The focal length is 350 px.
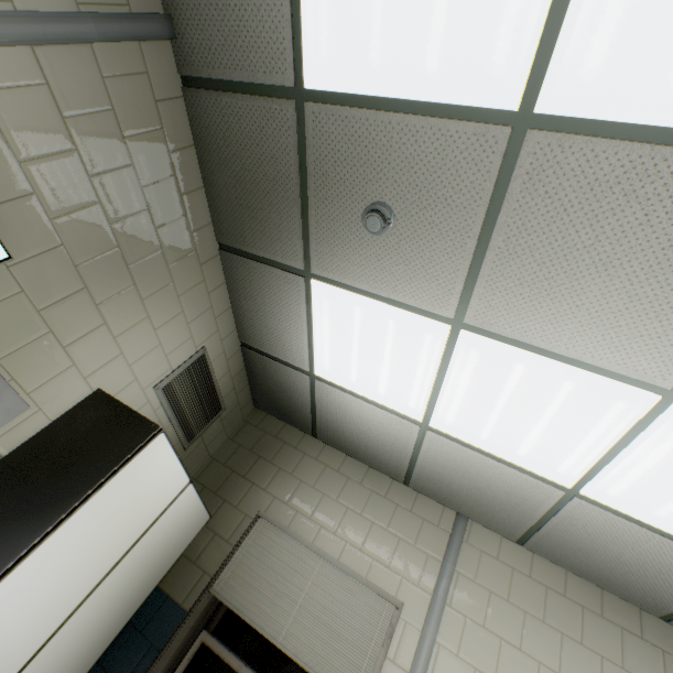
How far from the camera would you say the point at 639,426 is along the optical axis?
1.82 metres

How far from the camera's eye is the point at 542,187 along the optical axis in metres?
1.41

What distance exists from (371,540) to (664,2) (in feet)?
11.1

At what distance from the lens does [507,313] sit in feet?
5.90

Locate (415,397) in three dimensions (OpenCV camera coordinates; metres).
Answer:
(0.57, 0.43, 2.52)

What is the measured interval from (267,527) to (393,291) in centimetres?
229

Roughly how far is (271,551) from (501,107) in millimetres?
3228

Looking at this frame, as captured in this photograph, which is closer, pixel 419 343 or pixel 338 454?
pixel 419 343

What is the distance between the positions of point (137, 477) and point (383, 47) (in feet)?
7.66

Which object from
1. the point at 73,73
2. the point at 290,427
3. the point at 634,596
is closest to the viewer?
the point at 73,73

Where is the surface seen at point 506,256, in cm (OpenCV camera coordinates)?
(79, -37, 164)

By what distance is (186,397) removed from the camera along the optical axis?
9.49 ft

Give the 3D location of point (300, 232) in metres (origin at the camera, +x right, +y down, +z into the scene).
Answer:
(-0.22, -0.64, 2.16)

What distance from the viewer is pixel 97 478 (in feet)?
5.66

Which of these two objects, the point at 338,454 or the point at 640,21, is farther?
the point at 338,454

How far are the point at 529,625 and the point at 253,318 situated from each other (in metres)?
3.10

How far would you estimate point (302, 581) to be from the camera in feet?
8.90

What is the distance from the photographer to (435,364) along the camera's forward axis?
224 centimetres

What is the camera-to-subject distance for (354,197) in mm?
1843

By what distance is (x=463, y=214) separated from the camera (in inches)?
63.8

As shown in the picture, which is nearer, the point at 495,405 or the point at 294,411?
the point at 495,405

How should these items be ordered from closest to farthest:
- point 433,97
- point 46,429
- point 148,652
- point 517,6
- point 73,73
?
point 517,6 < point 433,97 < point 73,73 < point 46,429 < point 148,652

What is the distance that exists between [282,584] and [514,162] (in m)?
3.10
